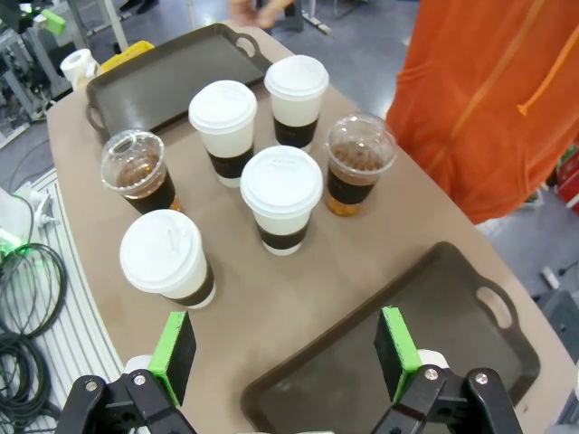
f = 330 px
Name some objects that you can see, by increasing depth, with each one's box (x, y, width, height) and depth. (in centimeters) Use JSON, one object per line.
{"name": "white paper cup", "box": [188, 80, 69, 108], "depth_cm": 29.8}
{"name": "white paper cup", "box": [119, 210, 96, 98], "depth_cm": 30.8}
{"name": "white paper cup", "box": [241, 146, 82, 110], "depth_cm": 34.6}
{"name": "clear plastic cup", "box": [101, 130, 81, 83], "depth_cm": 36.0}
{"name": "clear plastic cup", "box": [325, 114, 71, 102], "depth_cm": 36.6}
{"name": "dark brown tray", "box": [242, 242, 298, 192], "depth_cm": 40.4}
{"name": "white paper cup", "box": [264, 55, 65, 97], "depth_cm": 42.0}
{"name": "dark brown tray", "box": [86, 24, 185, 118], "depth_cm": 64.5}
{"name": "white paper roll", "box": [61, 49, 38, 41], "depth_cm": 129.7}
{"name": "yellow object", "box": [100, 41, 55, 32], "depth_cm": 184.3}

